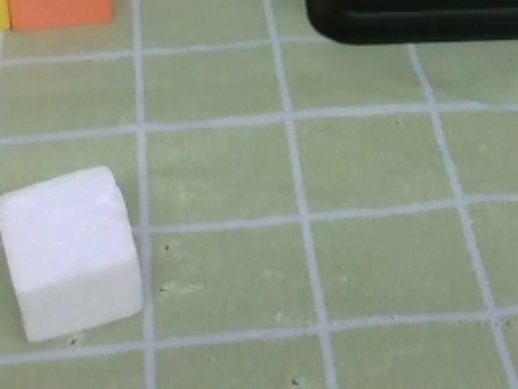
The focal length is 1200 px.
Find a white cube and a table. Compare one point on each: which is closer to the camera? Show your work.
White cube: at (70, 250), depth: about 33.4 cm
Table: at (455, 204), depth: about 38.8 cm
Comparison: 33.4 < 38.8
Closer to the camera: white cube
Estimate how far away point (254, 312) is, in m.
0.354
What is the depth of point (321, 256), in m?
0.370
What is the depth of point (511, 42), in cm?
45.1
